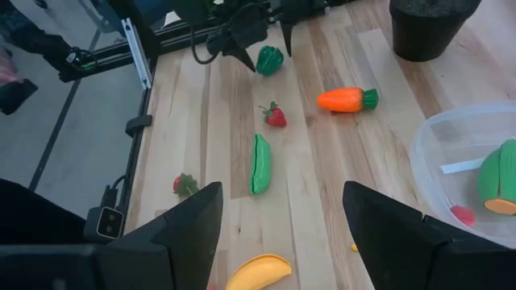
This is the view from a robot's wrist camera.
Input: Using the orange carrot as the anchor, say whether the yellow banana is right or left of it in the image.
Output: Left.
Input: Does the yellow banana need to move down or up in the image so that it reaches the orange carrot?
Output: Up.
